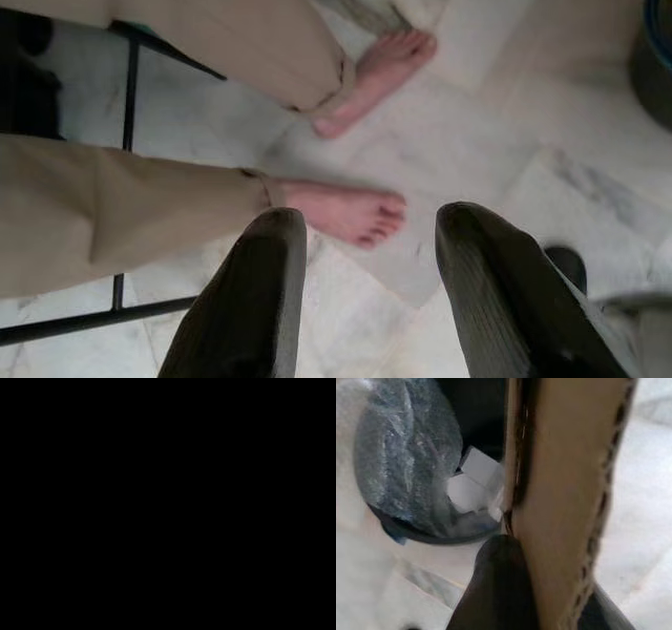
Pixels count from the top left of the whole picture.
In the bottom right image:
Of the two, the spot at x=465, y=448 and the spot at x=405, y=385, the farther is the spot at x=465, y=448.
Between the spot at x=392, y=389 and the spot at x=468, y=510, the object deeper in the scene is the spot at x=468, y=510.
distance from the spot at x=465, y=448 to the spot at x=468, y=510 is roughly 124 mm
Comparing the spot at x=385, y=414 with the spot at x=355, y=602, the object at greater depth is the spot at x=355, y=602.
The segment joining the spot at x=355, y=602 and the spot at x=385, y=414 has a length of 437 mm.
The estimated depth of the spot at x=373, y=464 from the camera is 437 mm.
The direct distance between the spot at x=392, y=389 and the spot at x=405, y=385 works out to 19 mm.
